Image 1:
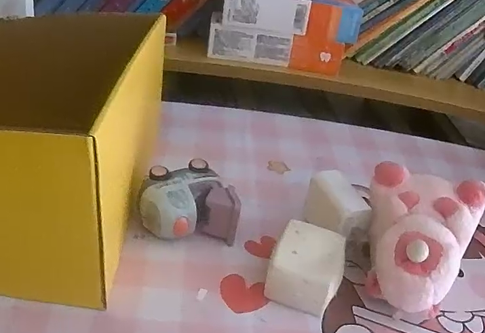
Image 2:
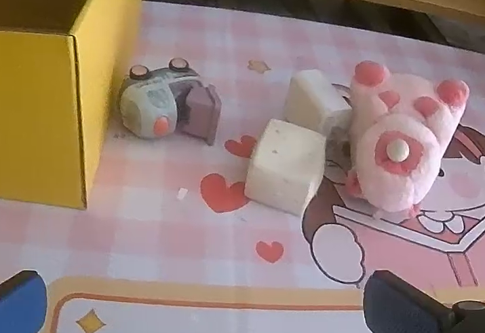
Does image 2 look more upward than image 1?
no
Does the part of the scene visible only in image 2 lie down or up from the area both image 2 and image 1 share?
down
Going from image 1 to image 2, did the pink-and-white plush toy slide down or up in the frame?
up
